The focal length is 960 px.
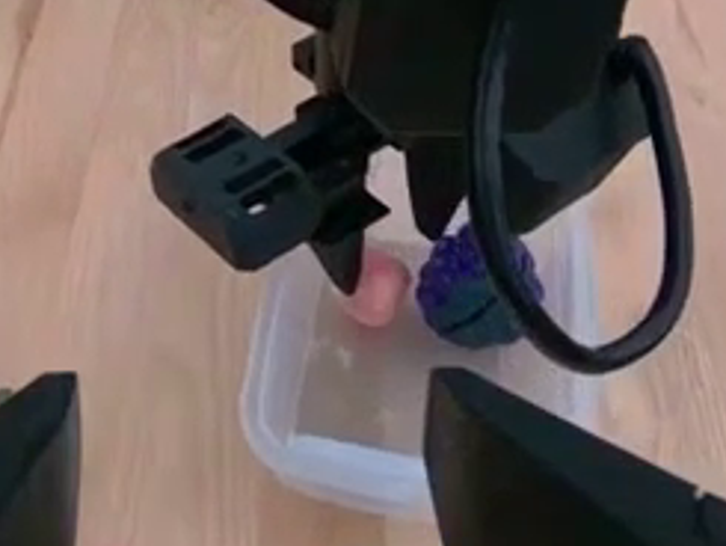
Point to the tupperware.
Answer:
(318, 434)

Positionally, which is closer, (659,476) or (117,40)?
(659,476)

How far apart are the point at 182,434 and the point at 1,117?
209mm

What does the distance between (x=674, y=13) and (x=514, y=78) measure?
40.9 centimetres

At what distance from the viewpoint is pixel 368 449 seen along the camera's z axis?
15.13 inches

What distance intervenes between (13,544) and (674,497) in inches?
2.01

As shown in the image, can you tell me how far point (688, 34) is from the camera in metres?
0.59

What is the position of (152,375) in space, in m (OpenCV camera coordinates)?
(-0.089, 0.043, 0.396)

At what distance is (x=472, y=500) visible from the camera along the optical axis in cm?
9.6

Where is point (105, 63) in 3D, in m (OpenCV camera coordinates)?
(-0.141, -0.115, 0.511)

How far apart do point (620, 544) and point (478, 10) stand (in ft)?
0.55

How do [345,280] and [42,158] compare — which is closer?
[345,280]

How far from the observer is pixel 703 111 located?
0.55m

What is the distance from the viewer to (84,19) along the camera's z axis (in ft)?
1.75

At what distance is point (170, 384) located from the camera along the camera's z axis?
0.40 metres

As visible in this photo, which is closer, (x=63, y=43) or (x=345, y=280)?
(x=345, y=280)

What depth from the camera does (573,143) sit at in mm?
293

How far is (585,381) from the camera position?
0.43 meters
